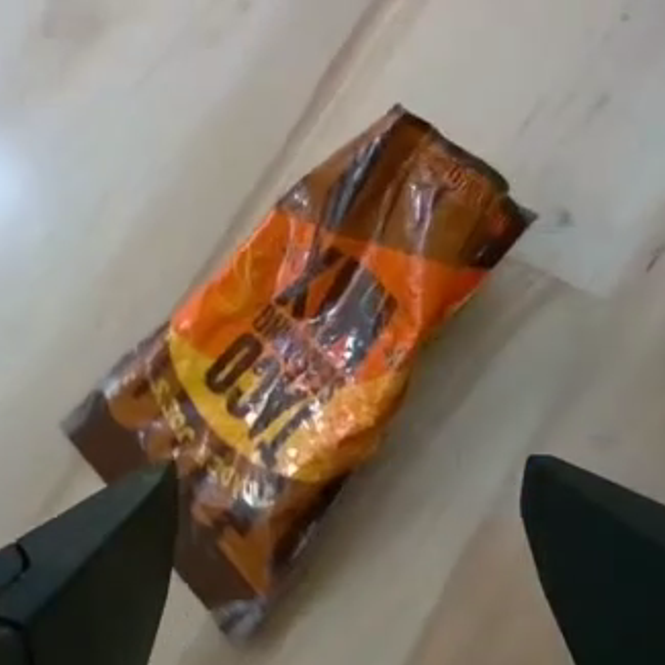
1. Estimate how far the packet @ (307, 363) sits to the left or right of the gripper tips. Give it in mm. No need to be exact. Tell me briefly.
7 millimetres to the left, approximately.
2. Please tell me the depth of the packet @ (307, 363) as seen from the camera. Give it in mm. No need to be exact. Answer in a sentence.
The packet @ (307, 363) sits about 162 millimetres away.
